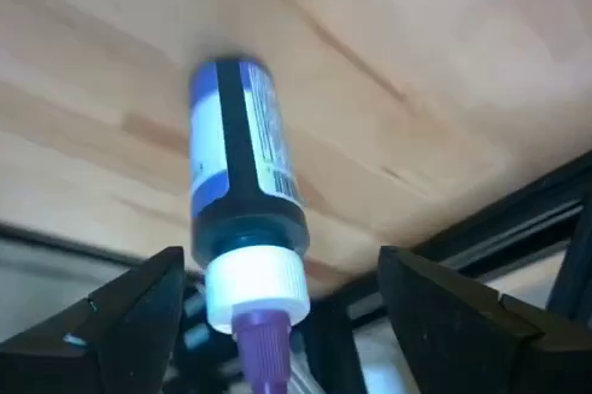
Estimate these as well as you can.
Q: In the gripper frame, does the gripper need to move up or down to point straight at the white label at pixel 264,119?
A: up
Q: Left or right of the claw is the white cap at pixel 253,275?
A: left
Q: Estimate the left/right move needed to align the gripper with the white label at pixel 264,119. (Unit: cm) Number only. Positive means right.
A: -0.7
